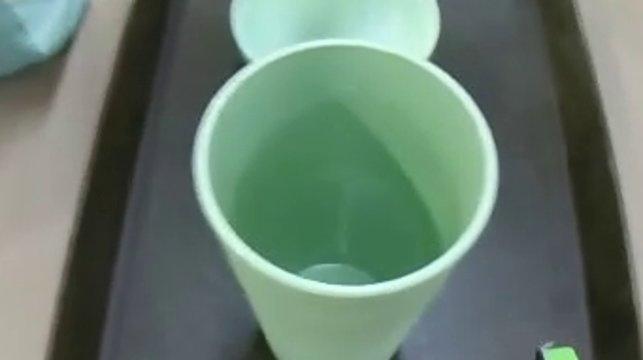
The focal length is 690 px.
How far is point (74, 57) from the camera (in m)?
0.432
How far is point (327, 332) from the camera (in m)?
0.210
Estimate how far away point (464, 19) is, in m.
0.442
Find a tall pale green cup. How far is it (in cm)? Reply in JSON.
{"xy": [344, 166], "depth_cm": 27.4}
